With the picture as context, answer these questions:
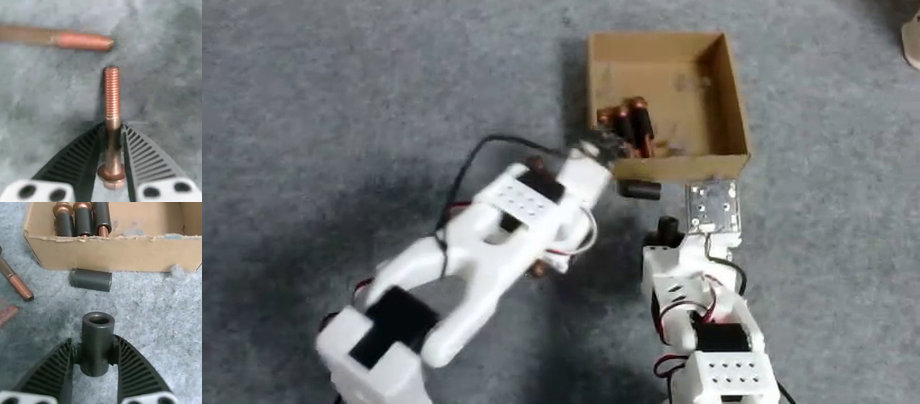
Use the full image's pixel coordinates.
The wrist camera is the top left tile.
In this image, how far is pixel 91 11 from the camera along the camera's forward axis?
109 millimetres

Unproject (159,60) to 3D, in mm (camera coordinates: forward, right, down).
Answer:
(109, 34, -24)

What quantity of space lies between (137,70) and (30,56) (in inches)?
2.53

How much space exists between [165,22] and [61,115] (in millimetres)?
84

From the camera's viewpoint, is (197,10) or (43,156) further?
(43,156)

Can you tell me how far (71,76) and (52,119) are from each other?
3.2 cm

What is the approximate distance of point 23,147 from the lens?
5.34 inches

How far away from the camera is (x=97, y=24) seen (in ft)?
0.362

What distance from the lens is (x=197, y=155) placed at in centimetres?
12.3

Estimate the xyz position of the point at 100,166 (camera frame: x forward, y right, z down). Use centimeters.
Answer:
(12.9, 0.0, 4.4)

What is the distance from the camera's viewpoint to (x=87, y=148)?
0.108 meters

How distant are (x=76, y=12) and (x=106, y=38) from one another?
0.022 m

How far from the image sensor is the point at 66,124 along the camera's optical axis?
0.127m

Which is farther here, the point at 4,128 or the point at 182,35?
the point at 4,128

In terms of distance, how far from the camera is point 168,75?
0.362ft

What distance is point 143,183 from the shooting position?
0.077 metres

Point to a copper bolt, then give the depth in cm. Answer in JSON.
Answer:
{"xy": [112, 93], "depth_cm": 11.6}
